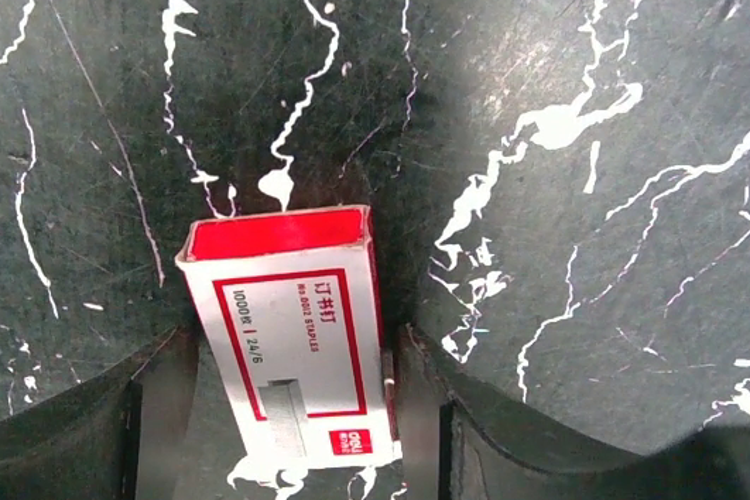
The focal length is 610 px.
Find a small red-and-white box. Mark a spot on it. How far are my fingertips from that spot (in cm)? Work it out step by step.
Where the fingertips would meet: pixel (290, 340), depth ≈ 14.9 cm
Small red-and-white box: pixel (278, 269), depth ≈ 12.0 cm
Ahead = object depth − fingertip depth = 12.0 − 14.9 = -2.9 cm
Right of the fingertips ≈ -0.1 cm
Down from the fingertips ≈ -1.7 cm
Total distance = √(ahead² + right² + down²) = √((-2.9)² + (-0.1)² + (-1.7)²) = 3.4 cm
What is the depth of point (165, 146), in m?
0.123
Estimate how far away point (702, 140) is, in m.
0.118
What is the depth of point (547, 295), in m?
0.143
